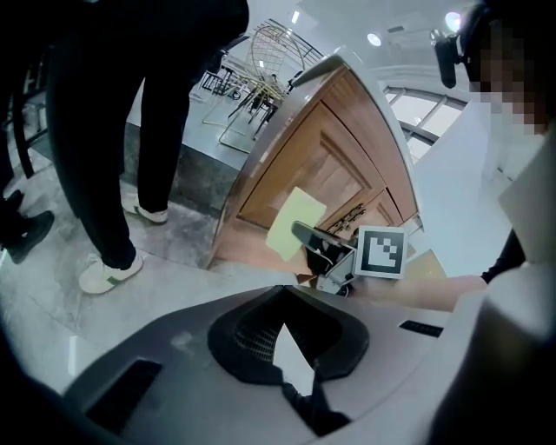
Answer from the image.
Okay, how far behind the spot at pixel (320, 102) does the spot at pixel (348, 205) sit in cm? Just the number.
17.1

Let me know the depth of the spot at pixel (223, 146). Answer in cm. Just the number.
66.3

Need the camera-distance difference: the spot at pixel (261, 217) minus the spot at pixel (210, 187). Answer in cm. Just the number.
-31.1

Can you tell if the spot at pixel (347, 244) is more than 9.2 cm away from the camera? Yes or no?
Yes

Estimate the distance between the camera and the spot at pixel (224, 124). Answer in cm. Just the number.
93.0

